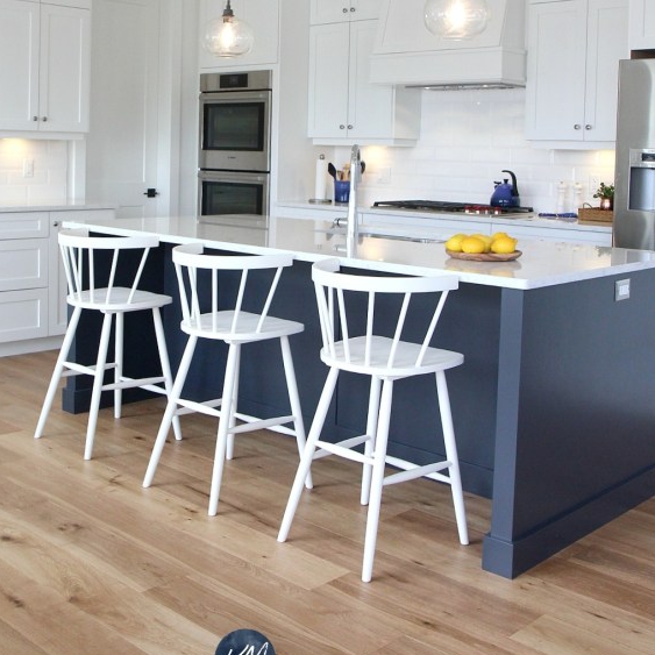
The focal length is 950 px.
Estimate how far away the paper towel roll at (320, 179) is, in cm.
660.5
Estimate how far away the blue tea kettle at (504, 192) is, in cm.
566.8
